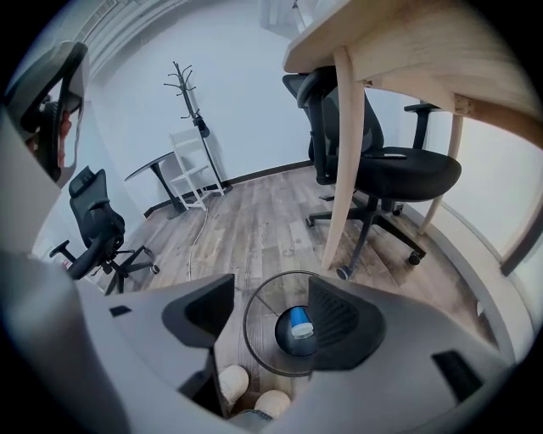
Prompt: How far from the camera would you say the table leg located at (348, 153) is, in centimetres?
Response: roughly 22.2 centimetres

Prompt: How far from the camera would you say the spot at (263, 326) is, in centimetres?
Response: roughly 38.6 centimetres

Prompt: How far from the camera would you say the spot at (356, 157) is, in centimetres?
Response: roughly 22.0 centimetres

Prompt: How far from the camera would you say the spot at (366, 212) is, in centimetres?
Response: roughly 53.3 centimetres

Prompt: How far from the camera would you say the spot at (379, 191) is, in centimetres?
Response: roughly 24.0 centimetres

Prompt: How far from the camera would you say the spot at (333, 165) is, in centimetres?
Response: roughly 40.2 centimetres

